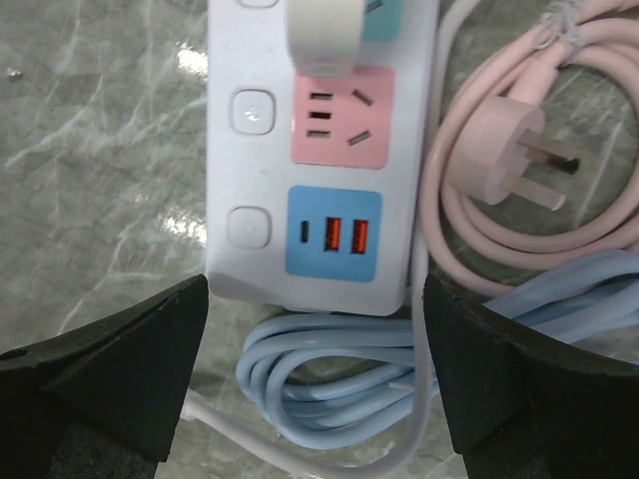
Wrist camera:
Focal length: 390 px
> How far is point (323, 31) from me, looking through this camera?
8.4 cm.
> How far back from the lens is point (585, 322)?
14.8 cm.
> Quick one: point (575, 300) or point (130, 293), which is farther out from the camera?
Point (130, 293).
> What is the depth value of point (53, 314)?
20.4 cm.
